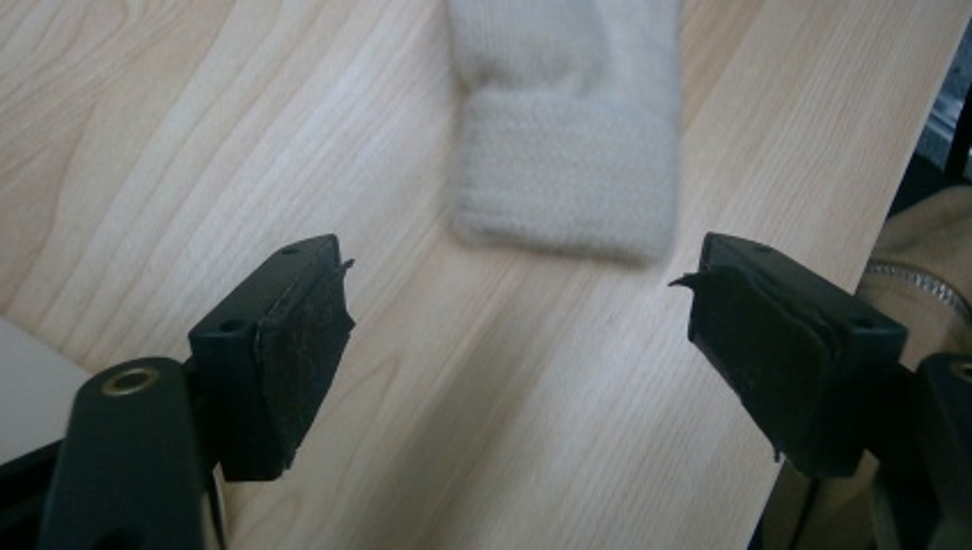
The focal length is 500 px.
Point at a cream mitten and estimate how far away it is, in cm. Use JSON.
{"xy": [565, 182], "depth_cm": 16.0}
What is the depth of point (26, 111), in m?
0.163
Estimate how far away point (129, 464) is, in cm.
5.4
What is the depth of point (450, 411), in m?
0.153
